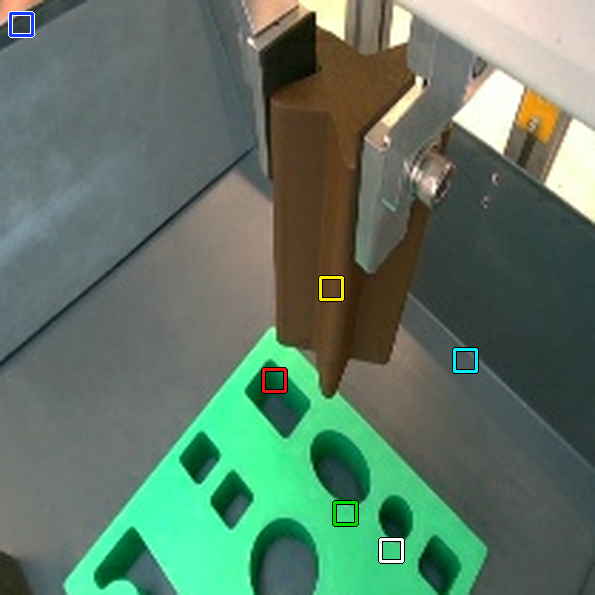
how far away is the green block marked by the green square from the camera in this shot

35.8 centimetres

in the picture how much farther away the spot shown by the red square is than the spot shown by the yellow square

28.2 centimetres

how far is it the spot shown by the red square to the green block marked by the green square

12.4 centimetres

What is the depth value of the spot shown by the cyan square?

46.7 centimetres

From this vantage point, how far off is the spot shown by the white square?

34.5 centimetres

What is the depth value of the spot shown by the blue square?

45.7 centimetres

